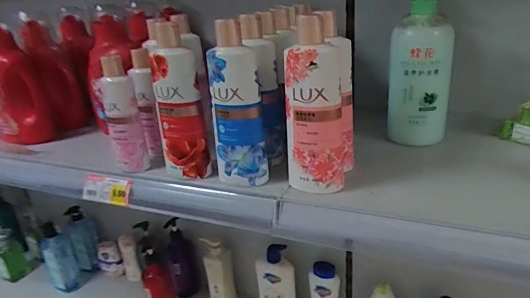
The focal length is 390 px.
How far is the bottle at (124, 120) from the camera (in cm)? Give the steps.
Edges: (107, 55), (134, 172)
Real size ≈ 17.6 cm
Size in the image = √((134 − 107)² + (172 − 55)²) = 120 px
Depth = focal length × real size ÷ size in the image = 390 × 17.6 ÷ 120 = 57.2 cm
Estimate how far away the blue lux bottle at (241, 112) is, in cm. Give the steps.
Edges: (226, 19), (246, 186)
Real size ≈ 21.4 cm
Size in the image = √((246 − 226)² + (186 − 19)²) = 168 px
Depth = focal length × real size ÷ size in the image = 390 × 21.4 ÷ 168 = 49.7 cm
